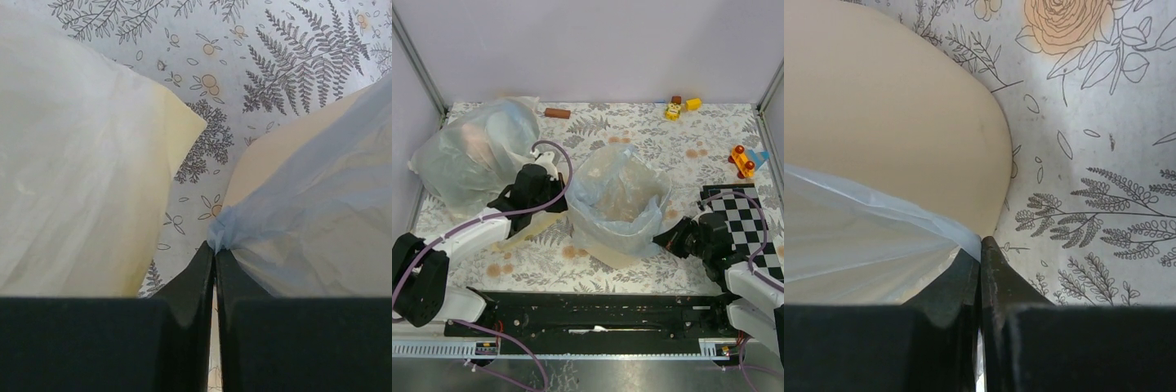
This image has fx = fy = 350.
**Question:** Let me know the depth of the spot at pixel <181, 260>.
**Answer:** ~24.6 cm.

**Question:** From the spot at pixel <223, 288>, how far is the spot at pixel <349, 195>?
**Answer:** ~11.5 cm.

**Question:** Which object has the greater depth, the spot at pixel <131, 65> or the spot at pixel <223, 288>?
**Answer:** The spot at pixel <131, 65>.

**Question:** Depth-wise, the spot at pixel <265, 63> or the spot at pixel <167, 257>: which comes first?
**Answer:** The spot at pixel <167, 257>.

